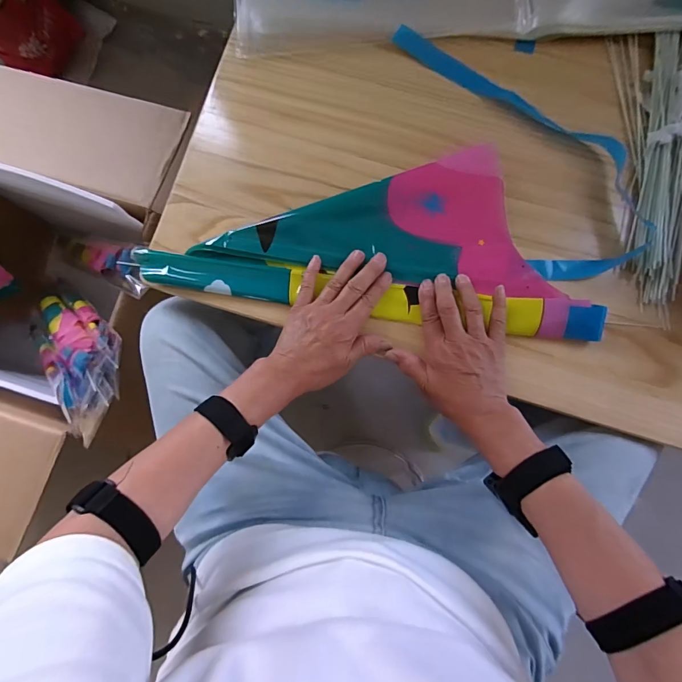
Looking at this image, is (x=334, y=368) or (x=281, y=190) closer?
(x=334, y=368)

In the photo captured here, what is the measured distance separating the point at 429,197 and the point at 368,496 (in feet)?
1.168

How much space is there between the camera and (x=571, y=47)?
1.609 feet

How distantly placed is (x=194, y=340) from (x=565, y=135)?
0.524 meters

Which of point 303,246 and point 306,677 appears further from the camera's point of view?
point 303,246

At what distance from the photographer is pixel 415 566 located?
0.339 metres

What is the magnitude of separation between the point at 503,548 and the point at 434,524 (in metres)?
0.070

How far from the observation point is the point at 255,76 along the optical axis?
50.4 centimetres

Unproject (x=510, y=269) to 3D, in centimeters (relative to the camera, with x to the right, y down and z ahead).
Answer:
(19.9, -8.4, 45.5)

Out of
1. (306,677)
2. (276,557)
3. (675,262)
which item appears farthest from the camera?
(675,262)

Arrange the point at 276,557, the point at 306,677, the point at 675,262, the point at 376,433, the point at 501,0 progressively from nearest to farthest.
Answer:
the point at 306,677
the point at 276,557
the point at 675,262
the point at 501,0
the point at 376,433

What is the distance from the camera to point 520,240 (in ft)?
1.511

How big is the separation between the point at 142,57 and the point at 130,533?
4.068 ft

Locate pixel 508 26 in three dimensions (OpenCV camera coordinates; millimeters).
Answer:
(210, -394, 485)

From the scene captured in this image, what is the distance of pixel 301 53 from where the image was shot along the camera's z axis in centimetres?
50.9

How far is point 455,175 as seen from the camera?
0.442 meters

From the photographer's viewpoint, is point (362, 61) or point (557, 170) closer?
point (557, 170)

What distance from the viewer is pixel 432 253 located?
1.518ft

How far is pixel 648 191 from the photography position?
0.448 meters

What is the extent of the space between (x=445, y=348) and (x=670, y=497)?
3.389ft

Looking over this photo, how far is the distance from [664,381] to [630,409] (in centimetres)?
5.2

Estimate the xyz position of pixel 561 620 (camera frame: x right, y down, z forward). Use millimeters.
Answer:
(225, 284, 395)

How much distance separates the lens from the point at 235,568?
1.214 ft
